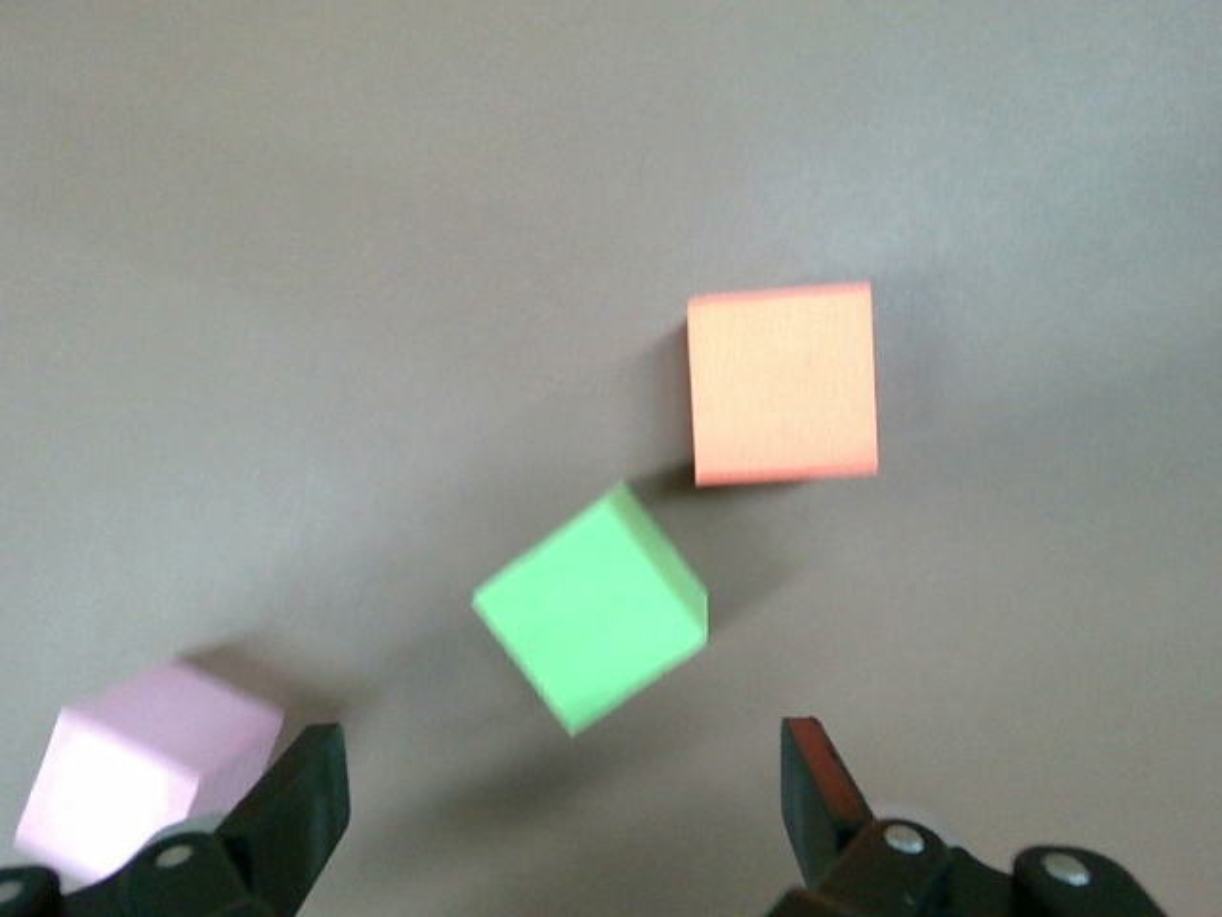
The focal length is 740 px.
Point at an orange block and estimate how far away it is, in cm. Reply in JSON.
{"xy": [783, 358], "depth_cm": 23.5}
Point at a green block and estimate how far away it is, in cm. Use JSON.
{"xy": [600, 610], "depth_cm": 24.9}
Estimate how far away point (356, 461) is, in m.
0.320
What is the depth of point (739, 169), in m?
0.290
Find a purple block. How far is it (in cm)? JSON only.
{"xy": [172, 746], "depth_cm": 29.2}
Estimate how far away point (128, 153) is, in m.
0.318
